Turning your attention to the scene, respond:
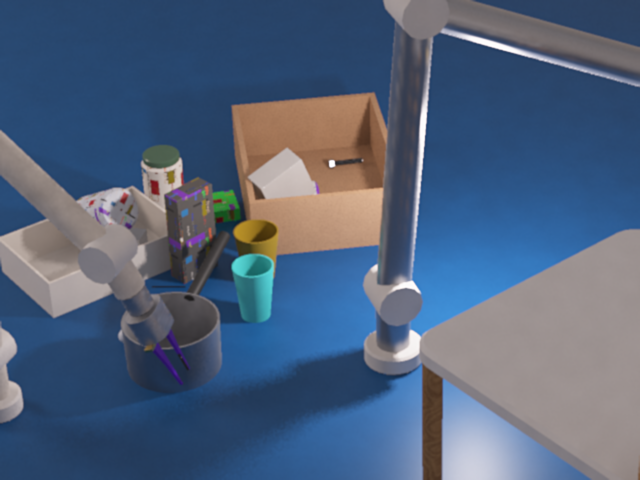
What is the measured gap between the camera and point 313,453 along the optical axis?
275.6cm

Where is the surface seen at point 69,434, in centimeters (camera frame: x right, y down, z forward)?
(-41.6, 32.3, 281.9)

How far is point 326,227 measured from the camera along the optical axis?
324.2 centimetres

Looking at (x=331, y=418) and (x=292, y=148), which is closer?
(x=331, y=418)

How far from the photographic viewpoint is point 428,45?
263.4cm

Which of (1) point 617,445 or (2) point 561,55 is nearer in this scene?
(1) point 617,445

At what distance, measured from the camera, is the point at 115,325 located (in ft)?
10.104

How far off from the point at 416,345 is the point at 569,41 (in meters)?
0.612

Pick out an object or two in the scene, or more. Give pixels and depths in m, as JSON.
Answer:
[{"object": "pot", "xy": [186, 330], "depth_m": 3.031}]

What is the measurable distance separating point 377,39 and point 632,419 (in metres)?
2.101

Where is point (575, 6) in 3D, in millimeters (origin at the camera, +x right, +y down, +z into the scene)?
(627, -573, 4160)

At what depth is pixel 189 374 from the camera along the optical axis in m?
2.891

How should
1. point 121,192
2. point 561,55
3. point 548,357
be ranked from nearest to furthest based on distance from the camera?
point 548,357 → point 561,55 → point 121,192

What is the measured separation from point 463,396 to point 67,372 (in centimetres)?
69.2

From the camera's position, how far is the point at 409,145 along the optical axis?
2713 millimetres

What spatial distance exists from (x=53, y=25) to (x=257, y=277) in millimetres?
1414

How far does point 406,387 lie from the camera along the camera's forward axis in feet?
9.499

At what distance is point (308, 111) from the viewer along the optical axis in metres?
3.545
